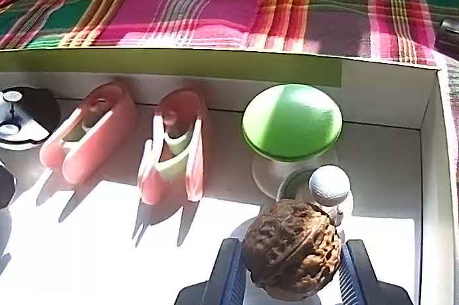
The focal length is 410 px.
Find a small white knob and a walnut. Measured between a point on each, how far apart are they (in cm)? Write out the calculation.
Small white knob: pixel (329, 183), depth ≈ 12.1 cm
Walnut: pixel (292, 252), depth ≈ 10.8 cm
Offset in the image plane ≈ 2.1 cm
Depth offset = 12.1 − 10.8 = 1.3 cm
Distance = √(offset in the image plane² + depth offset²) = √(2.1² + 1.3²) = 2.5 cm
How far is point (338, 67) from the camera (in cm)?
15.4
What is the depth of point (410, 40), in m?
0.21
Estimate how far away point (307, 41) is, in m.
0.22
